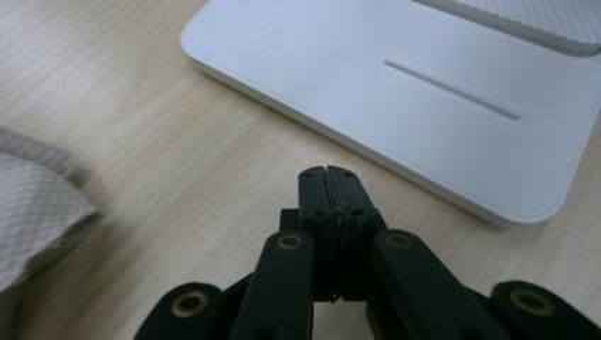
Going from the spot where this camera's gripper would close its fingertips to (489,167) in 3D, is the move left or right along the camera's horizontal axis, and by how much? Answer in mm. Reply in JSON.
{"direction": "right", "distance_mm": 57}

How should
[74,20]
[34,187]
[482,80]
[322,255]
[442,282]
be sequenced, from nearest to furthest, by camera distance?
[442,282] → [322,255] → [34,187] → [482,80] → [74,20]

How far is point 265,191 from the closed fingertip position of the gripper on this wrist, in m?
0.026

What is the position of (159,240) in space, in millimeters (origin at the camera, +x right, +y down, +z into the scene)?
(-54, 27, 119)

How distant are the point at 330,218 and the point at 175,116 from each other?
0.328 feet

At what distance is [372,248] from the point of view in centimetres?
7.1

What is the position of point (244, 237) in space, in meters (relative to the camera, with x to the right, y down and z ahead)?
(-0.021, 0.026, 0.117)

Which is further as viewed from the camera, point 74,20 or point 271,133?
point 74,20

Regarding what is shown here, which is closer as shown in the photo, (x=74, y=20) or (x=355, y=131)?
(x=355, y=131)

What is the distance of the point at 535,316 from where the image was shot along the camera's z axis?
5.0 cm

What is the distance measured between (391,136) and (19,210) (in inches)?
4.94

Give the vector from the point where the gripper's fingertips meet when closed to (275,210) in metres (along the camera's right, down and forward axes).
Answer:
(-0.019, 0.008, 0.007)

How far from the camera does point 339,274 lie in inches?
3.00

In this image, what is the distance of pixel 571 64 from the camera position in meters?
0.121

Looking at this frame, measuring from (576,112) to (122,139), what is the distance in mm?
185

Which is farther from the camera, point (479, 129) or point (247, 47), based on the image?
point (247, 47)

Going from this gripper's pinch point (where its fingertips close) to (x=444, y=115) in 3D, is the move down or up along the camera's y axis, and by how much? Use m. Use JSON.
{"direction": "up", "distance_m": 0.028}

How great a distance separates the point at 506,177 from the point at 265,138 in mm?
93

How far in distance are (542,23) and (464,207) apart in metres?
0.084

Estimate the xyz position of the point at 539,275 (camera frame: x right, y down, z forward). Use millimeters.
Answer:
(83, 37, 106)

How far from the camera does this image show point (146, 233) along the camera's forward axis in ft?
0.393

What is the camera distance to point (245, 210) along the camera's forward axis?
122 mm

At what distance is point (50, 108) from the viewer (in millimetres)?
148

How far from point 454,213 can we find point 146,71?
155 millimetres

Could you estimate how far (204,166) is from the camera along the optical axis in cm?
13.0

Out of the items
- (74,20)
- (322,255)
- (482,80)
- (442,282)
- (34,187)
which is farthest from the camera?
(74,20)

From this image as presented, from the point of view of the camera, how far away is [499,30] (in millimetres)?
129
